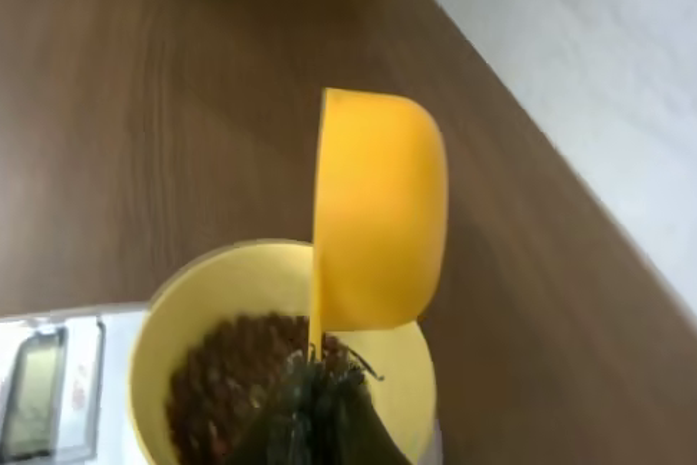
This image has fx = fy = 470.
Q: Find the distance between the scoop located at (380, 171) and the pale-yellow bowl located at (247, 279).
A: 0.145 meters
